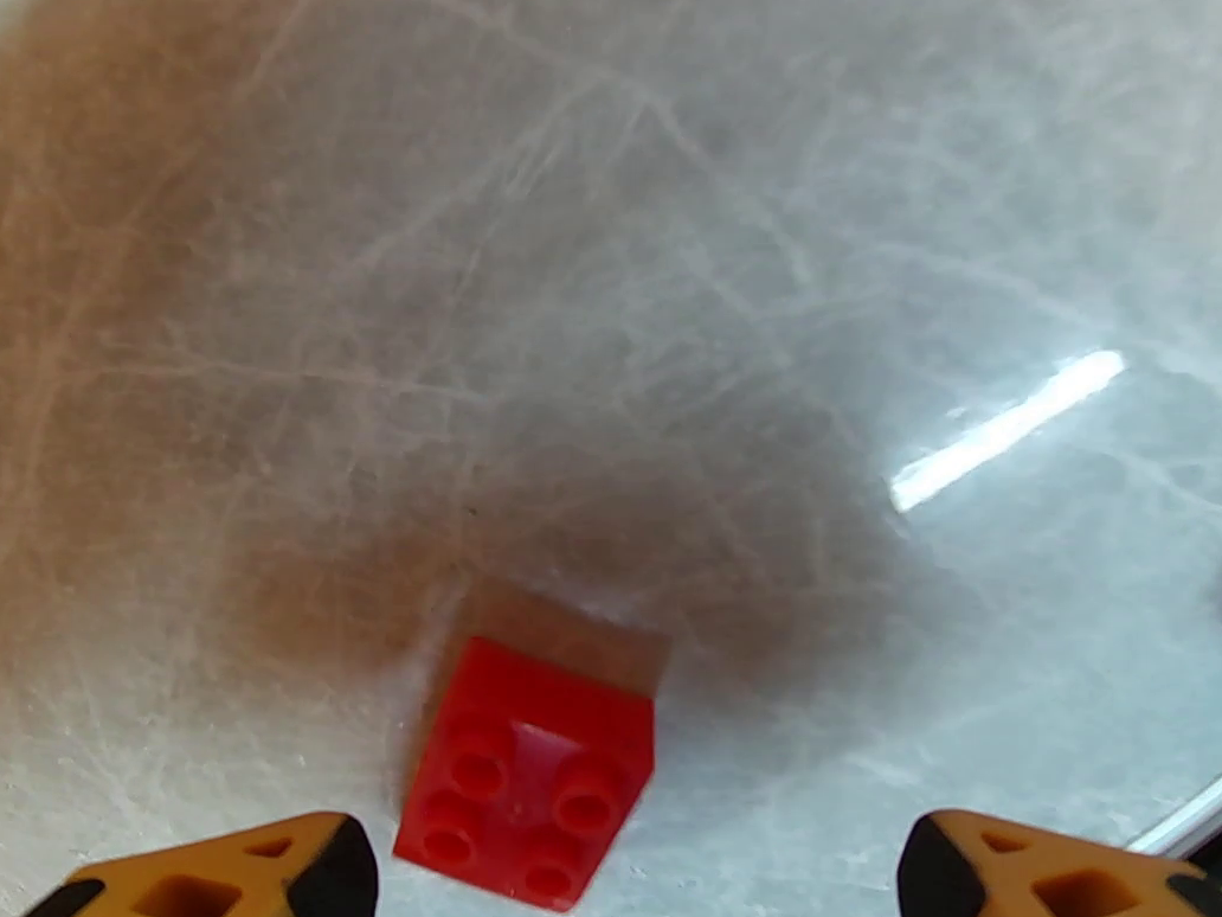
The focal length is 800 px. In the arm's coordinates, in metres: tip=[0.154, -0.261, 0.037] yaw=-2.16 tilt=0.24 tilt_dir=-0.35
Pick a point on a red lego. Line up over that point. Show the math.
Red lego: at (533, 774)
Where the gripper would land: (579, 759)
Offset right in the image ~ -0.006 m
Offset up in the image ~ -0.003 m
Image right, in the arm's axes = (cos(yaw), sin(yaw)) = (cos(-2.16), sin(-2.16)) = (-0.556, -0.831)
Image up, in the arm's axes = (-sin(yaw), cos(yaw)) = (0.831, -0.556)
Move = offset right * image right + offset up * image up = -0.006 * (-0.556, -0.831) + (-0.003) * (0.831, -0.556) = (0.001, 0.007) m
New position = tip + move = (0.154, -0.261) + (0.001, 0.007) = (0.155, -0.254) m
Length of the move = sqrt(0.001**2 + 0.007**2) = 0.007 m
Lined up already (within 0.02 m)? 0.007 < 0.02, so yes
